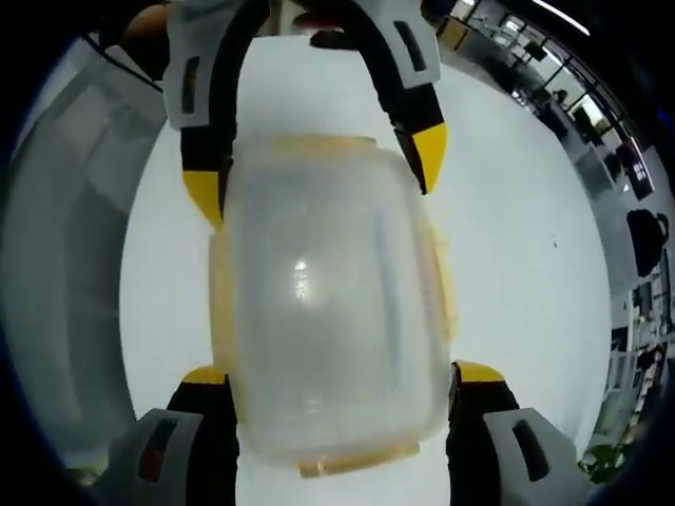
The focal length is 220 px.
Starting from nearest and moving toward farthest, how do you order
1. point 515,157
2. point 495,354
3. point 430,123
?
point 430,123, point 495,354, point 515,157

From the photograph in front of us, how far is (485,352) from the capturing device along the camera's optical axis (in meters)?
0.18

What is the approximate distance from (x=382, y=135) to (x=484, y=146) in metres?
0.19

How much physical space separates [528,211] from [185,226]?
1.435 ft

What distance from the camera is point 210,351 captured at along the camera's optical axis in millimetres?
138

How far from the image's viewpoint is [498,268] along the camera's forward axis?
0.20 m

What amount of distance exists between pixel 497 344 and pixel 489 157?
263 mm

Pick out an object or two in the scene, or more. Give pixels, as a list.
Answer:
- container (327, 306)

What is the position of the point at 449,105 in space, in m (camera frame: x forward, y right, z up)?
(0.278, 0.184, 0.259)

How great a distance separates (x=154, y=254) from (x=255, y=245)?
0.352ft

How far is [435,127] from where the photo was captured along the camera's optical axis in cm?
9.3

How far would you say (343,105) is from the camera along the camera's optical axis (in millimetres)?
224

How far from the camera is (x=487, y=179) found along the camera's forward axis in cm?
24.0

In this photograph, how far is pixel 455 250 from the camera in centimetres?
19.7

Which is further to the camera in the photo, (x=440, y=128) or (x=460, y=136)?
(x=460, y=136)

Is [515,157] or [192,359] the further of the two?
[515,157]

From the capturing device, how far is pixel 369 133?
0.710ft

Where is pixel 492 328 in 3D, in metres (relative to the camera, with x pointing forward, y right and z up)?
(0.184, 0.156, -0.071)
